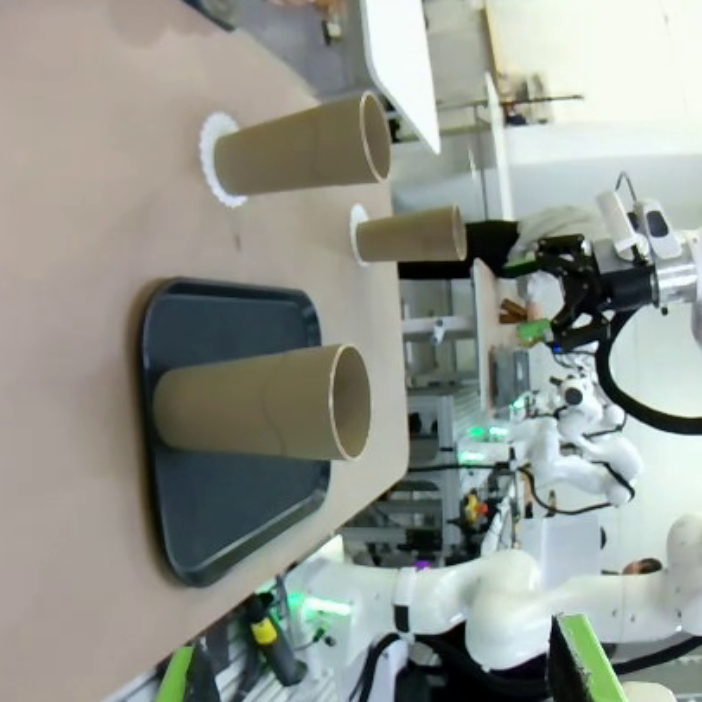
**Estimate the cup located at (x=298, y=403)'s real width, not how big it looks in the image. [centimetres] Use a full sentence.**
The physical width of the cup located at (x=298, y=403) comes out to 7.1 centimetres.

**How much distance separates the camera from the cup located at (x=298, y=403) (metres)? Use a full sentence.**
The cup located at (x=298, y=403) sits 0.422 metres from the camera.

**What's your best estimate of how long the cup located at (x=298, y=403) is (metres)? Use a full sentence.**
In real life, the cup located at (x=298, y=403) is about 0.172 metres long.

